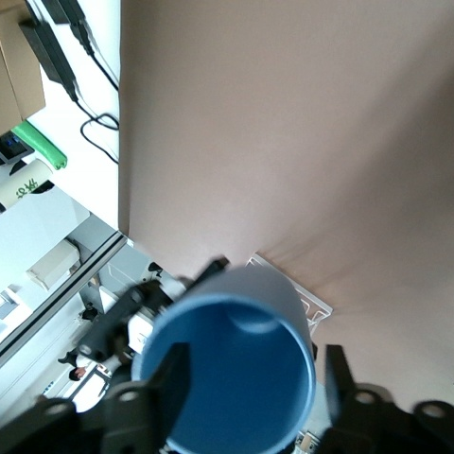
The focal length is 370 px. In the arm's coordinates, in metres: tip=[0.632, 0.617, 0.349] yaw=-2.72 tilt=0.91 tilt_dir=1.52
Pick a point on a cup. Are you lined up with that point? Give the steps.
Cup: at (235, 368)
Where the gripper would land, going straight down: (292, 306)
Error right in the picture: about -0.020 m
Error up in the picture: about -0.048 m
Picture right, in the arm's axes = (cos(yaw), sin(yaw)) = (cos(-2.72), sin(-2.72)) = (-0.912, -0.409)
Picture up, in the arm's axes = (-sin(yaw), cos(yaw)) = (0.409, -0.912)
Move = error right * picture right + error up * picture up = -0.020 * (-0.912, -0.409) + (-0.048) * (0.409, -0.912) = (-0.001, 0.052) m
New position = tip + move = (0.632, 0.617) + (-0.001, 0.052) = (0.631, 0.669) m
Distance to move = sqrt((-0.001)^2 + 0.052^2) = 0.052 m
Lined up (within 0.02 m)? 0.052 >= 0.02, so no
